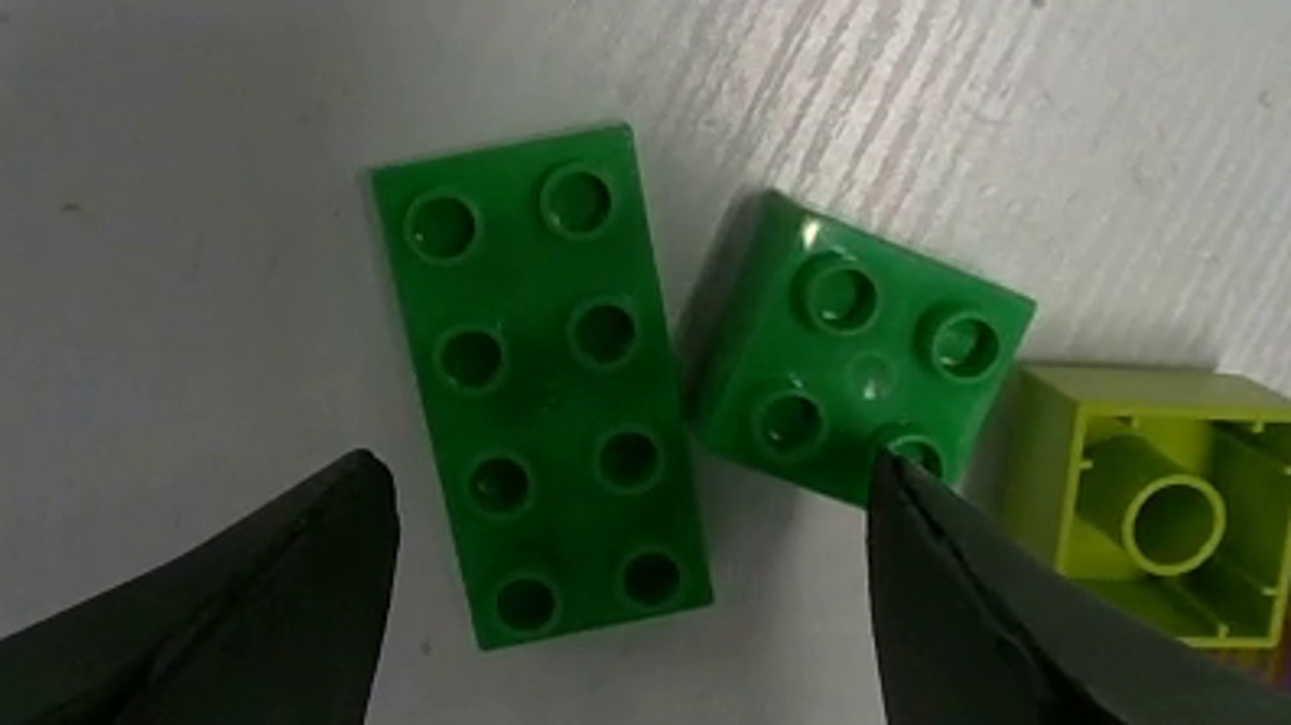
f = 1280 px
If x runs from the photo's left edge rightward, is the green brick located at (518, 242)'s x minus the green square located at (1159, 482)'s x negative?
yes
If the green brick located at (518, 242) were pushed directly away from the green square, would it move to the left or right in the image?
left
Once the picture is rotated 180 degrees, which would have the larger top-origin y pixel value, the green square or the green brick located at (518, 242)?
the green brick
Moving your eyes upward from the bottom of the picture, which do you hit first: the green square or the green brick located at (518, 242)?
the green square
